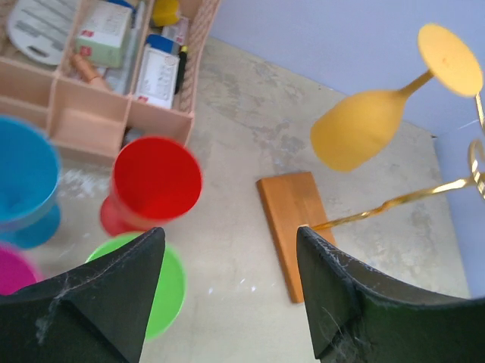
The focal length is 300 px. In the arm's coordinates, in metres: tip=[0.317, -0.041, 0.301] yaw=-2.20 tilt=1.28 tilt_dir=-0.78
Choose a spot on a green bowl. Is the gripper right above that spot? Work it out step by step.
Green bowl: pixel (170, 290)
Spot straight below the gripper: (167, 266)
Error right in the picture ≈ 0.006 m
Error up in the picture ≈ -0.019 m
Picture right, in the arm's axes = (cos(yaw), sin(yaw)) = (cos(-2.20), sin(-2.20)) = (-0.589, -0.808)
Picture up, in the arm's axes = (-sin(yaw), cos(yaw)) = (0.808, -0.589)
Move = error right × picture right + error up × picture up = 0.006 × (-0.589, -0.808) + (-0.019) × (0.808, -0.589) = (-0.019, 0.006) m
Target = tip + move = (0.317, -0.041) + (-0.019, 0.006) = (0.298, -0.035) m
Length of the move = √((-0.019)² + 0.006²) = 0.01992 m
Lined up (within 0.02 m)? 0.01992 < 0.02, so yes
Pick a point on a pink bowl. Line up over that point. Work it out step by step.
Pink bowl: pixel (19, 274)
Spot straight below the gripper: (167, 266)
Error right in the picture ≈ -0.105 m
Error up in the picture ≈ -0.011 m
Picture right, in the arm's axes = (cos(yaw), sin(yaw)) = (cos(-2.20), sin(-2.20)) = (-0.589, -0.808)
Picture up, in the arm's axes = (-sin(yaw), cos(yaw)) = (0.808, -0.589)
Move = error right × picture right + error up × picture up = -0.105 × (-0.589, -0.808) + (-0.011) × (0.808, -0.589) = (0.053, 0.091) m
Target = tip + move = (0.317, -0.041) + (0.053, 0.091) = (0.370, 0.050) m
Length of the move = √(0.053² + 0.091²) = 0.105 m
Lined up to begin with (within 0.02 m)? 0.105 ≥ 0.02, so no
